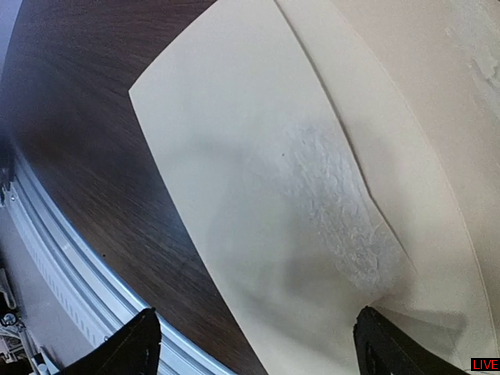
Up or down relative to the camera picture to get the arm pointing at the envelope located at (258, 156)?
Shift up, then it points at the envelope located at (258, 156).
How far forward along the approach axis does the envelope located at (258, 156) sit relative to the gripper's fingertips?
Looks like 3.9 cm.
